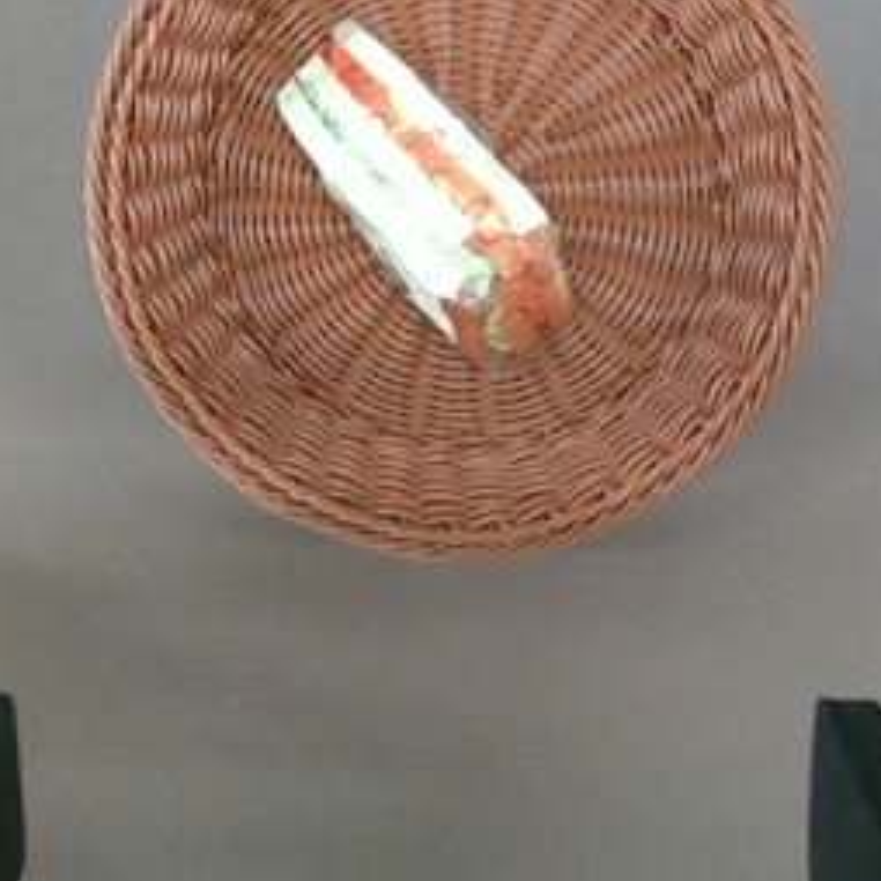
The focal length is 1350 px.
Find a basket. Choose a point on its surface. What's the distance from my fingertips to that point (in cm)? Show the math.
Where the fingertips would meet: pixel (426, 719), depth ≈ 16.3 cm
Basket: pixel (730, 29), depth ≈ 53.3 cm
Ahead = object depth − fingertip depth = 53.3 − 16.3 = 37.0 cm
Right of the fingertips ≈ 9.3 cm
Down from the fingertips ≈ -15.5 cm
Total distance = √(ahead² + right² + down²) = √(37.0² + 9.3² + (-15.5)²) = 41.2 cm
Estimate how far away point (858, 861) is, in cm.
12.5
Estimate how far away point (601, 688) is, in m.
0.614
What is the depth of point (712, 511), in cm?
60.1
